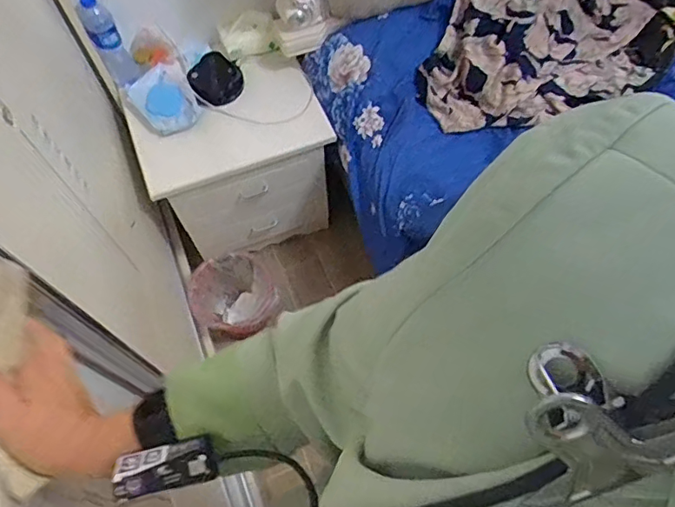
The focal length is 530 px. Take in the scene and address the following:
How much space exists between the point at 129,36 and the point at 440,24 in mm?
773

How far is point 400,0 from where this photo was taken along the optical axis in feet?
4.472

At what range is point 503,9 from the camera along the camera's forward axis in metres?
1.268

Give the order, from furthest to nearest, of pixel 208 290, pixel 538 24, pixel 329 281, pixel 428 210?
pixel 329 281 → pixel 208 290 → pixel 538 24 → pixel 428 210

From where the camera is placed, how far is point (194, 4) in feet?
4.271

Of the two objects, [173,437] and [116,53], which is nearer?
[173,437]

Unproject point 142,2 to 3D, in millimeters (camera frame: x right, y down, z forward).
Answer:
(-463, -598, 1289)

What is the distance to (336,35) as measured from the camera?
1.334m

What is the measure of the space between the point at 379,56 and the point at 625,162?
121.2 centimetres

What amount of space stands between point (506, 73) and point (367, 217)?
0.465 metres

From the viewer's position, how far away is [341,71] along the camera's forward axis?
4.309ft

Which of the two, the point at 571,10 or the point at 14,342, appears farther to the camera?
the point at 571,10

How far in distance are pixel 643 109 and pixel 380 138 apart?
1118 mm

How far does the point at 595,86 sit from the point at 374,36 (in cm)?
53.7

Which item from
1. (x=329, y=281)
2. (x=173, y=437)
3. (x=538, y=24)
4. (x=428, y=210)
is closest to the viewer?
(x=173, y=437)

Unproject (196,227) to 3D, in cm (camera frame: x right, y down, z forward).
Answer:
(-37.9, -7.0, 144.0)

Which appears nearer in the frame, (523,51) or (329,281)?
(523,51)

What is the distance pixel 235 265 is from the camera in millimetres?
1493

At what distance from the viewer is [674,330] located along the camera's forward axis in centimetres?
14.6

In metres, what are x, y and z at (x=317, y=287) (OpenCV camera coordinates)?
(-0.064, 0.110, 1.711)

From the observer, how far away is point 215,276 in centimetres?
150.8

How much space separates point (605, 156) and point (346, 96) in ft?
3.908

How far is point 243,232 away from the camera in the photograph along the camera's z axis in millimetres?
1513
